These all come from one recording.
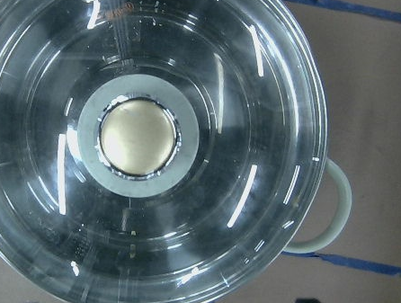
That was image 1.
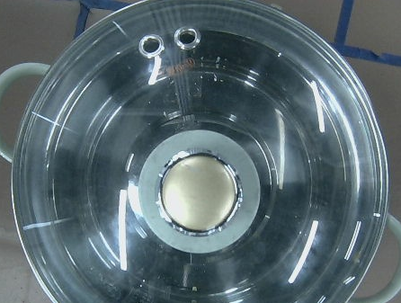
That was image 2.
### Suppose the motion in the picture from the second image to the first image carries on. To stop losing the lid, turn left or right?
left

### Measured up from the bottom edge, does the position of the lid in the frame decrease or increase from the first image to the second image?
decrease

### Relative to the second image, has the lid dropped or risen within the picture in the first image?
risen

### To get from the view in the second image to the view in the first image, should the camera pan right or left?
right

